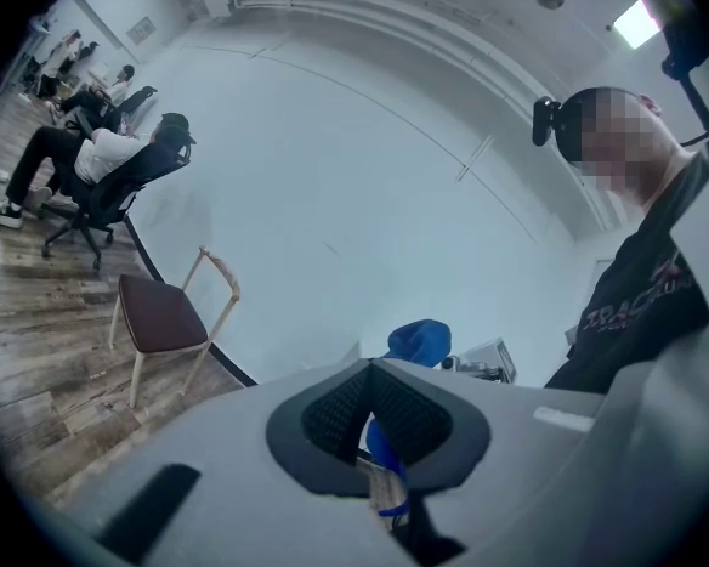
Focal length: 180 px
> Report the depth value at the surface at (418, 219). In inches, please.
43.1 inches or so.
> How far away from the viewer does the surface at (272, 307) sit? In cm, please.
Roughly 110.8 centimeters.
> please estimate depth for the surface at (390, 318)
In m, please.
About 1.109 meters.
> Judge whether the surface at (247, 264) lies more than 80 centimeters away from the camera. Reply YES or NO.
YES.
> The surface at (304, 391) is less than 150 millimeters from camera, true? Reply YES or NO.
YES.
